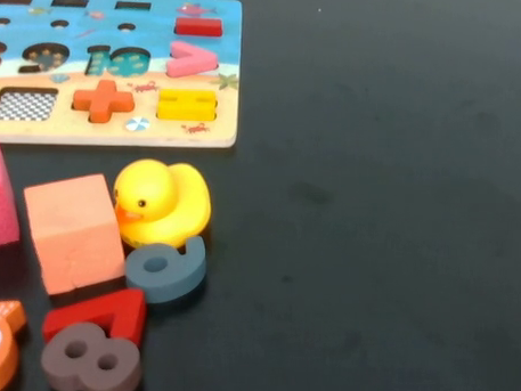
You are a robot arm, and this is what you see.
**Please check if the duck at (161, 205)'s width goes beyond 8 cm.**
No

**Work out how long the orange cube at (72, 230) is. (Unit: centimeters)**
4.4 cm

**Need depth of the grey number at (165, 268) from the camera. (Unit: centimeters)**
27.3 cm

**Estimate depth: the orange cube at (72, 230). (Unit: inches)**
10.1 in

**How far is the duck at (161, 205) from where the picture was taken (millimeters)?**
280 mm

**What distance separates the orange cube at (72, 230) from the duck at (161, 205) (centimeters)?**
3.7 cm

